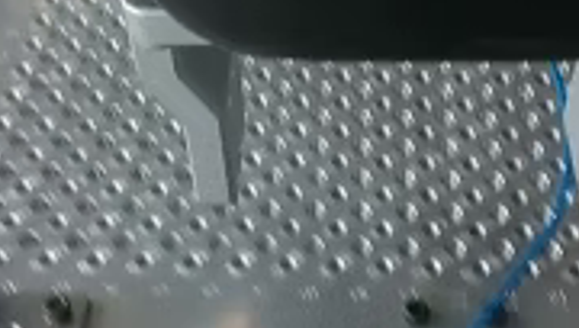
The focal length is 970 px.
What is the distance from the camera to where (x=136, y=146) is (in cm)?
45.8

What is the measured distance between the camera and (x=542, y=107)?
46.8 centimetres

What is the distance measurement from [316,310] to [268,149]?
9.3cm

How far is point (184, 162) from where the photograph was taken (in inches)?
17.65

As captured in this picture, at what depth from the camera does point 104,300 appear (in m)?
0.397

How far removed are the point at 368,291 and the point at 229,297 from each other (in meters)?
0.056

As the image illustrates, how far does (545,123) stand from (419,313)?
129 millimetres

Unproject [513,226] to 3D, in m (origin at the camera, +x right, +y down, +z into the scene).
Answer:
(0.096, 0.027, 0.416)

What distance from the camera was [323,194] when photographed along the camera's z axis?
433 millimetres

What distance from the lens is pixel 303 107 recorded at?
1.548 feet

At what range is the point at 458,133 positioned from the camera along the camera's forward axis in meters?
0.457

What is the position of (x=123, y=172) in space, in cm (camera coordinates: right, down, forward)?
(-7.5, 0.4, 44.5)

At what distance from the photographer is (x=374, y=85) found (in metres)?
0.482

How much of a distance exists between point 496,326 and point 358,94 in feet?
0.476

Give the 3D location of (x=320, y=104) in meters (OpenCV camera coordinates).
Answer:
(0.015, -0.029, 0.474)

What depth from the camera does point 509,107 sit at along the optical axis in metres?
0.469

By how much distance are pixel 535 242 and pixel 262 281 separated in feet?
0.381
